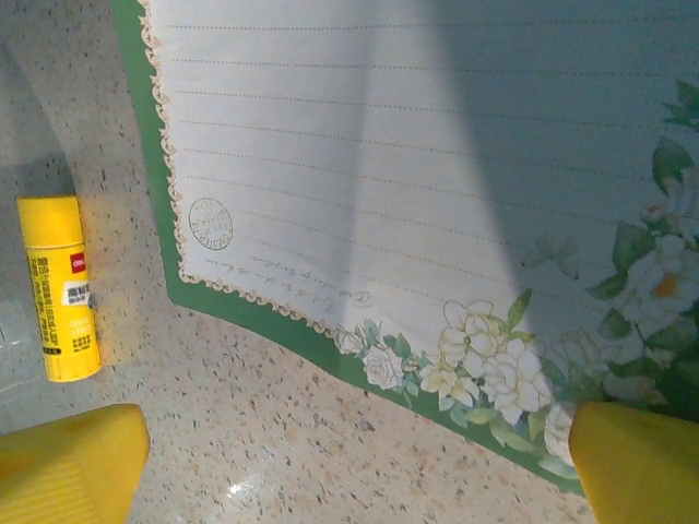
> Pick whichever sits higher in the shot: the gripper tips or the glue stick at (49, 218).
the glue stick at (49, 218)
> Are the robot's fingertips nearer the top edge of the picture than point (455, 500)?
yes
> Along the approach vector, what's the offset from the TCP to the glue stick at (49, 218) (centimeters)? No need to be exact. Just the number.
13
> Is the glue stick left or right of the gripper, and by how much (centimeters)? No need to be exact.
left by 15
